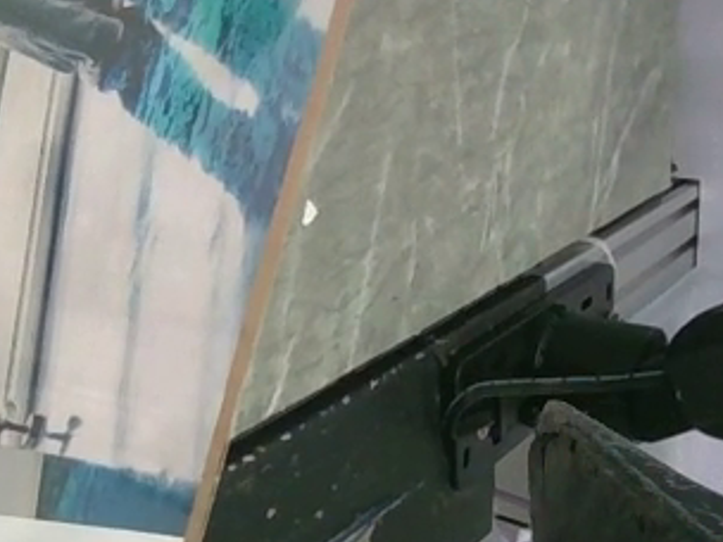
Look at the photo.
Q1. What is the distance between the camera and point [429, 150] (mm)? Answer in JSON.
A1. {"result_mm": 458}

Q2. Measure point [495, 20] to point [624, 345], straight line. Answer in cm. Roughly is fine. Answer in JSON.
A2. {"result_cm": 17}

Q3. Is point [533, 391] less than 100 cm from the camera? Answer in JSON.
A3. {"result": true}

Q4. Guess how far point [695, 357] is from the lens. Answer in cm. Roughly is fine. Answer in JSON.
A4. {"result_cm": 49}

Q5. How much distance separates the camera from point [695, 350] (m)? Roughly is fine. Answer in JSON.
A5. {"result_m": 0.49}

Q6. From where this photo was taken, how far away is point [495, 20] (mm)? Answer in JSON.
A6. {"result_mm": 493}

